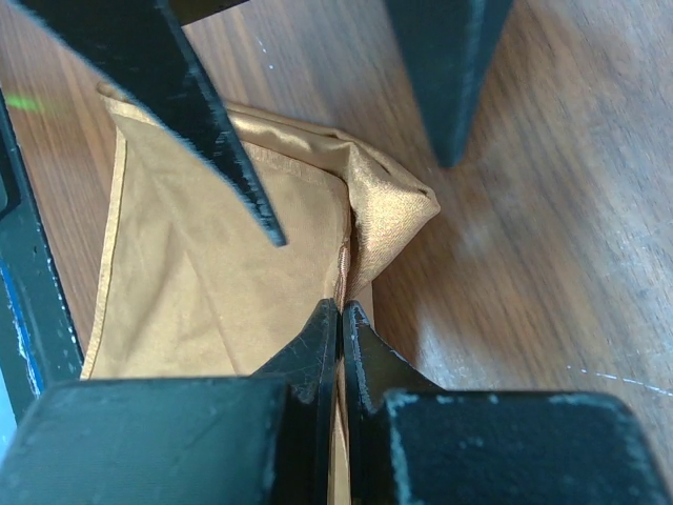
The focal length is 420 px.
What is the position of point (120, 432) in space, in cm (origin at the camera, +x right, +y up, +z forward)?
(-1.7, -1.3, 3.1)

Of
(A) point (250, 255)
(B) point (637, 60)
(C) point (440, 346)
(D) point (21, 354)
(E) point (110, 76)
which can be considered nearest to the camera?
(E) point (110, 76)

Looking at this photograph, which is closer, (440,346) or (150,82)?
(150,82)

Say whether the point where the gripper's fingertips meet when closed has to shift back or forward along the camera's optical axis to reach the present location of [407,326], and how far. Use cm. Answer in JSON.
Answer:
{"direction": "forward", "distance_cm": 4.4}

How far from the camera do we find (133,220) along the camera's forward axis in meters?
0.27

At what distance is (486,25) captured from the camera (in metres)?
0.11

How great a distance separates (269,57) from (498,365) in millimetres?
187

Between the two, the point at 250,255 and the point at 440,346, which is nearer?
the point at 440,346

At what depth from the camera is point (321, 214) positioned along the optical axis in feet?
0.67

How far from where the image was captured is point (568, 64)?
15.5cm

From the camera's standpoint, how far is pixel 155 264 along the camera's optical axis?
0.27 metres

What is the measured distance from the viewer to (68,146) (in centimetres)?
29.7

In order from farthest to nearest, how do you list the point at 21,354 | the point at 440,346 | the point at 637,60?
the point at 21,354, the point at 440,346, the point at 637,60

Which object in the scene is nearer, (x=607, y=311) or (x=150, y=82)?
(x=150, y=82)

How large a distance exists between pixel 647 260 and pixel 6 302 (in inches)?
17.44

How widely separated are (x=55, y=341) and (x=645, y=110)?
40.0 centimetres

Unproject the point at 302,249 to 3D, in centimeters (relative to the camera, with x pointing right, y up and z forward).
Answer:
(-2.2, 0.5, 21.4)

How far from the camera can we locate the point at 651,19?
14.3cm

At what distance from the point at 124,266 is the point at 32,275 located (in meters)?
0.11

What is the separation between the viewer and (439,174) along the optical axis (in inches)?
7.10

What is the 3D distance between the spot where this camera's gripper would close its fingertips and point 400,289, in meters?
0.05

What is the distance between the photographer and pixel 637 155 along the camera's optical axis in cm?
14.8

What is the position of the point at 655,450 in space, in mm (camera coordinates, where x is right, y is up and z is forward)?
(117, -72, 154)

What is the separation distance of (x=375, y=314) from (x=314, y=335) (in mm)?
97

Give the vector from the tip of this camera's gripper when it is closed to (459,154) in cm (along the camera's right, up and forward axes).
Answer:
(4.6, 5.9, 1.1)

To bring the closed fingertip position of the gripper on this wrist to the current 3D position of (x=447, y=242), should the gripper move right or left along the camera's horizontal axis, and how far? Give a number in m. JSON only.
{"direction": "right", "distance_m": 0.046}
